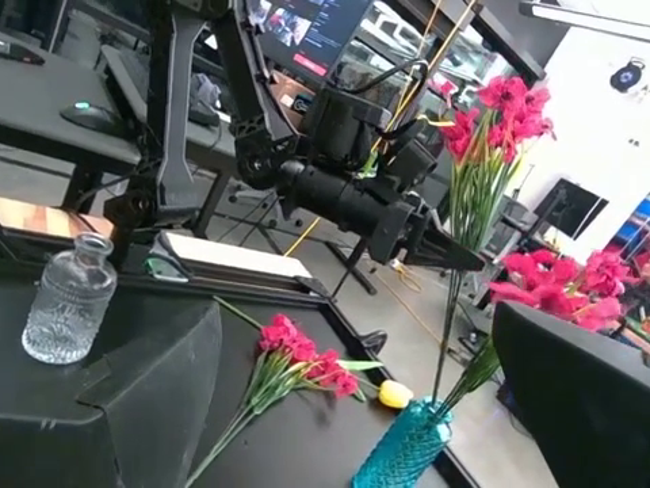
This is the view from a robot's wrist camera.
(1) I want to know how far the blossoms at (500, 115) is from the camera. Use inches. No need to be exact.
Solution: 14 in
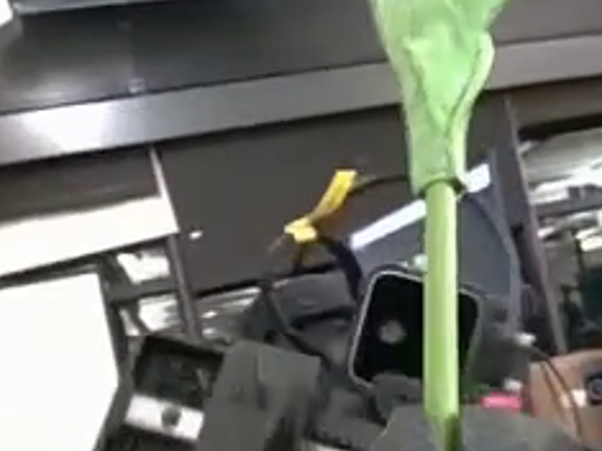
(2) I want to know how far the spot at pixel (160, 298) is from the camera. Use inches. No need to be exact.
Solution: 134 in
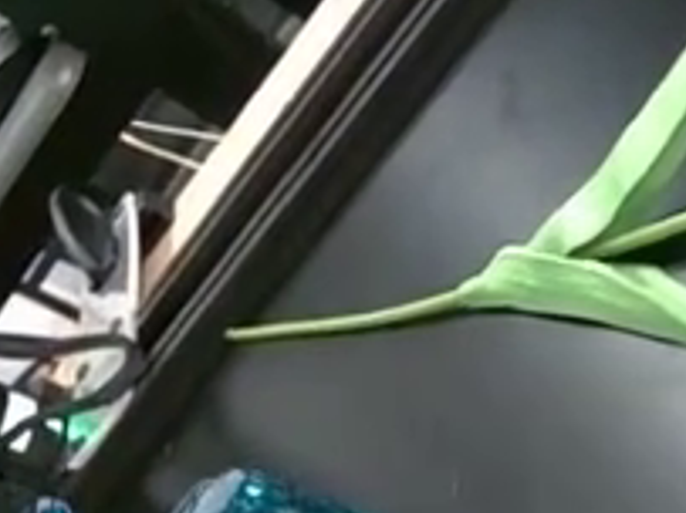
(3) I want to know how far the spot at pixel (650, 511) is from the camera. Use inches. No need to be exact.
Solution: 9 in
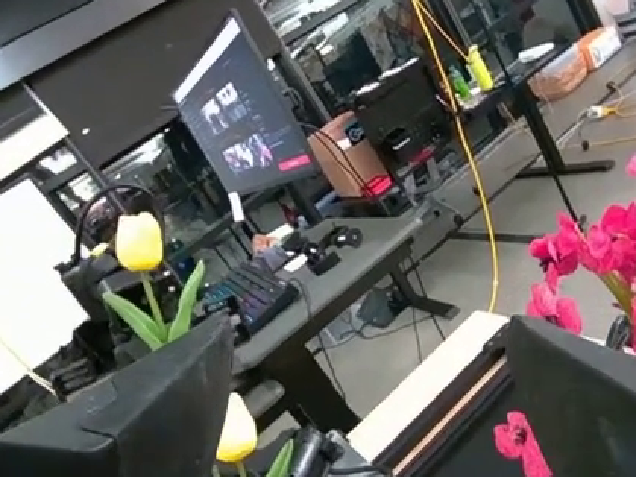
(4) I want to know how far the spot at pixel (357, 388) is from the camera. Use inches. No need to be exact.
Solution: 94 in
